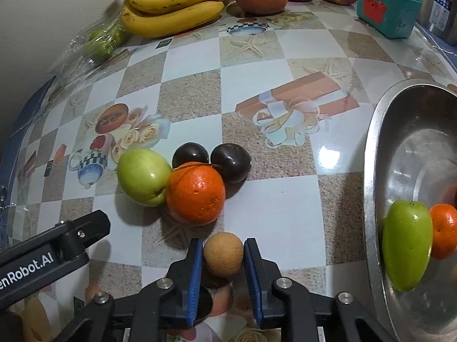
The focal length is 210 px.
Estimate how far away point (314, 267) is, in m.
0.115
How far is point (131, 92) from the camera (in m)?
0.207
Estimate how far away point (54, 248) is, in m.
0.072
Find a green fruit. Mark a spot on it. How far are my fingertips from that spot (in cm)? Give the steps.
Where the fingertips would meet: pixel (222, 248), depth ~ 12.9 cm
Green fruit: pixel (143, 172), depth ~ 12.8 cm
Ahead = object depth - fingertip depth = 12.8 - 12.9 = -0.1 cm
Right of the fingertips ~ -5.1 cm
Down from the fingertips ~ -4.9 cm
Straight-line distance = sqrt(ahead**2 + right**2 + down**2) = sqrt((-0.1)**2 + (-5.1)**2 + (-4.9)**2) = 7.1 cm
